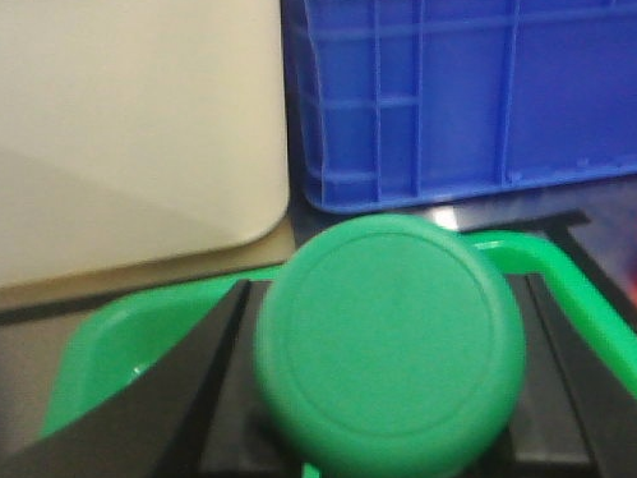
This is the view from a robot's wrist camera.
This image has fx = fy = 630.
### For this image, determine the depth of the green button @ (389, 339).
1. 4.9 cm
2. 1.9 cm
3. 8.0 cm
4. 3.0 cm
3

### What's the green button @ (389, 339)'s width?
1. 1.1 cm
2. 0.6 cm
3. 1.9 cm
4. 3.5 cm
4

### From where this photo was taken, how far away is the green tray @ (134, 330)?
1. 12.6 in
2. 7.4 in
1

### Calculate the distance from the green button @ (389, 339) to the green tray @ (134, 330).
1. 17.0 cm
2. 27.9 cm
2

